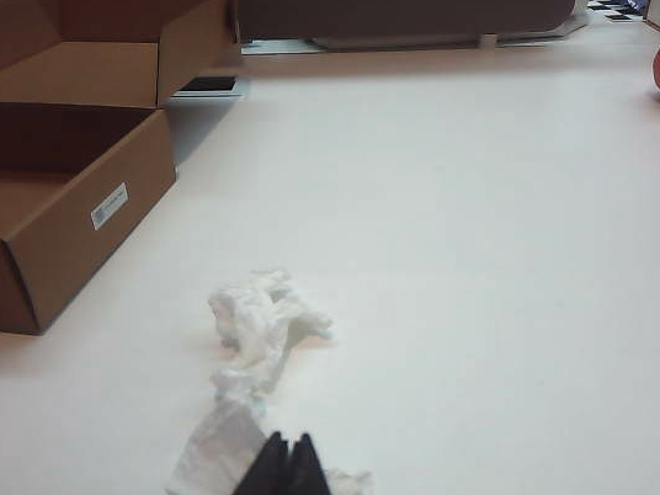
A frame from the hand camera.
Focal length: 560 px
Q: Quick one: depth of the surface at (305, 399), in centimeters?
A: 27.2 centimeters.
Q: Tell me the distance from the camera to the surface at (128, 139). Report lengths in centimeters.
A: 38.0 centimeters.
Q: So how far away from us is the surface at (597, 49) in this picture, in centimeters?
A: 70.8 centimeters.
Q: Report the depth value at the surface at (219, 463). Report lengths in centimeters.
A: 22.3 centimeters.
